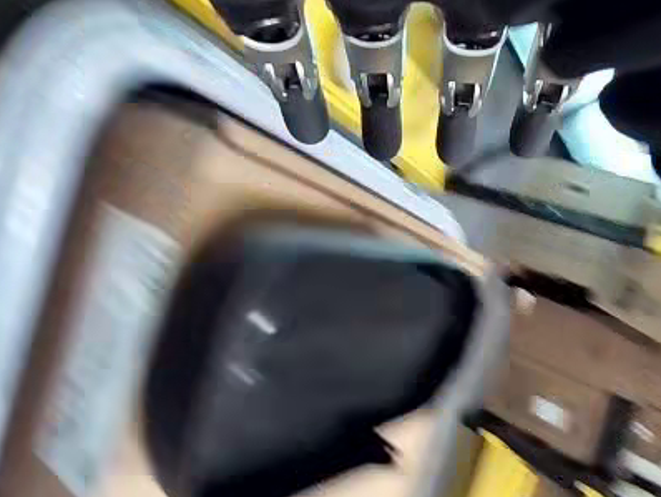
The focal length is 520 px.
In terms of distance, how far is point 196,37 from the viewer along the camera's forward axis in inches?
10.84

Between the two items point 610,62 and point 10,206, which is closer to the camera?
point 610,62

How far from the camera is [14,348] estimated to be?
0.245 meters

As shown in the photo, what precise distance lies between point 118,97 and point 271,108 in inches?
3.14

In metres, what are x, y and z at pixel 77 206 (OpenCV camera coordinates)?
(-0.109, -0.018, 0.250)

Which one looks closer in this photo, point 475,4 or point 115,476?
point 475,4

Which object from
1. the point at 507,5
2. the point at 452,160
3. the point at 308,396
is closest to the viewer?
the point at 507,5

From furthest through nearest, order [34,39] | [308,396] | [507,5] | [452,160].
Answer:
1. [308,396]
2. [34,39]
3. [452,160]
4. [507,5]

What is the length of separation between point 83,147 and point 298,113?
0.129 m

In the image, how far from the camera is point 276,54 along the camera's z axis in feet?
0.417

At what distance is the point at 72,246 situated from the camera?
250 millimetres

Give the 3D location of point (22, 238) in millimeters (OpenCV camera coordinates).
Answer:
(-123, -4, 235)

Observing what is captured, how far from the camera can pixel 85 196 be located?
249 mm

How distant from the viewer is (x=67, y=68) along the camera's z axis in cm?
22.7

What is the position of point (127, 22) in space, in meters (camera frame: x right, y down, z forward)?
(-0.083, -0.094, 0.238)

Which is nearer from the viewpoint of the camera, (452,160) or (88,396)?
(452,160)

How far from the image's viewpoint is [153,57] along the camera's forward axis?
0.248m

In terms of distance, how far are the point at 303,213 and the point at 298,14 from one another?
180 mm

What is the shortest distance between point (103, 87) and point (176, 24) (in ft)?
0.174

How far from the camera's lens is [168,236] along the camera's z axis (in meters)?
0.237

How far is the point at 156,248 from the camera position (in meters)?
0.238

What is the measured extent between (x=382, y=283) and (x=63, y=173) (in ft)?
0.662

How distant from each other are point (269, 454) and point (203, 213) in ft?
0.596
